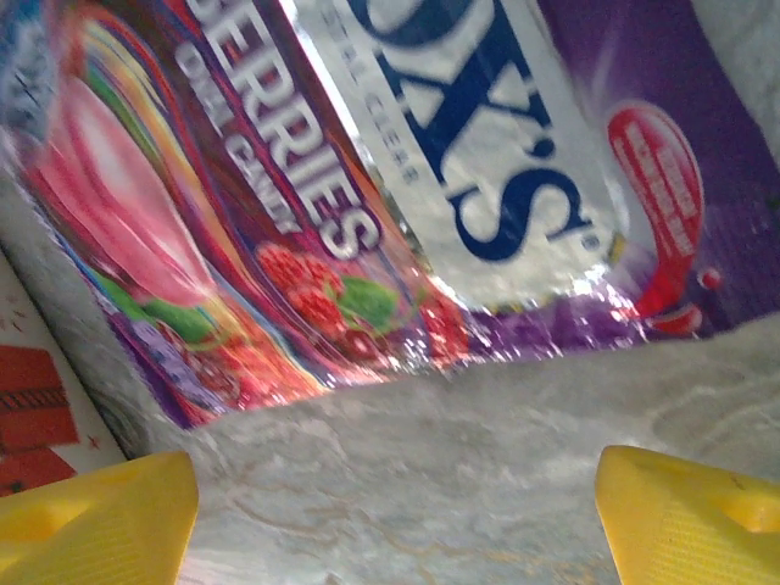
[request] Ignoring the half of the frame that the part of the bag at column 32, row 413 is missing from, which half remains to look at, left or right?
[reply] left
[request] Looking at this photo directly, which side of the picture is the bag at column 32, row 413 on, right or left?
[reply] left
